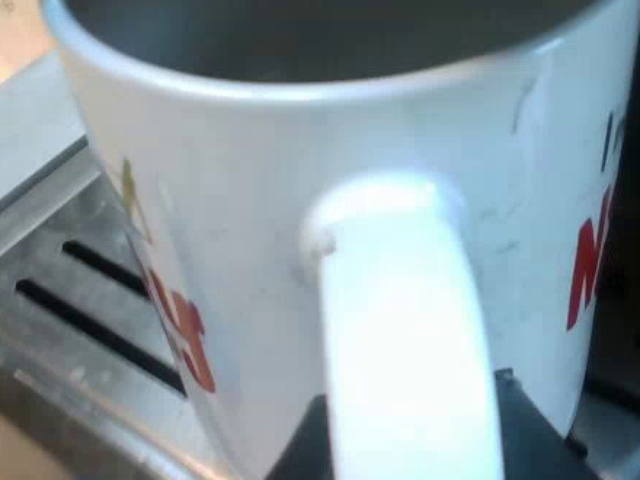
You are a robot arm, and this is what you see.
Q: So how far away from us is point (402, 143) in this picture (cm)? Answer in a sentence.
A: Its depth is about 11.4 cm.
Q: checking depth order, point (284, 358) or point (69, 192) nearer the camera? Answer in a sentence.
A: The nearer one is point (284, 358).
Q: I want to know how far point (28, 367) is from the camera. (in cm) Tell me briefly.
A: 21.4 cm, roughly.
Q: What's the distance from my viewpoint to point (424, 99) (cm)? Tell me briefly.
A: Roughly 11.3 cm from the viewpoint.
Q: How much farther away does point (144, 329) sit than point (582, 394) (cm)? Answer in a sentence.
A: I'd say 3.6 cm.
